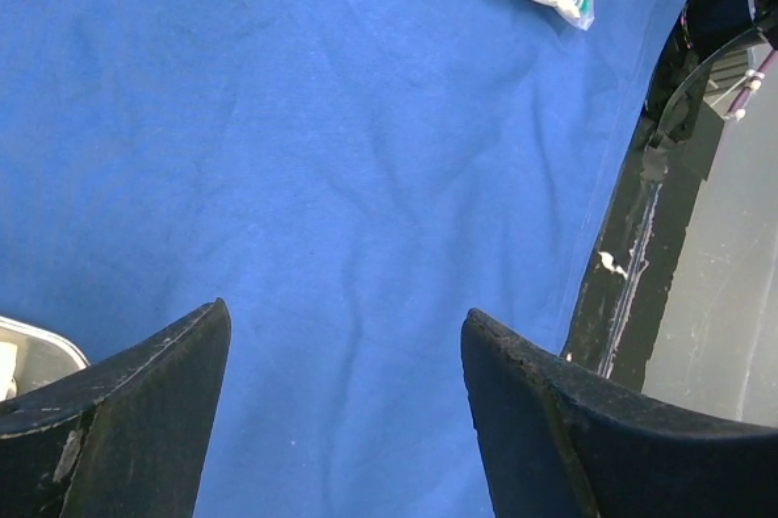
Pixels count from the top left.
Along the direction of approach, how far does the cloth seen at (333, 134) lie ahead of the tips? 176 mm.
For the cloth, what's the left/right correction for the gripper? Left by 9 mm.
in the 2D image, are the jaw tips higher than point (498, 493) Yes.
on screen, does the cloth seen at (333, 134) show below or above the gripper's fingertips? Above.
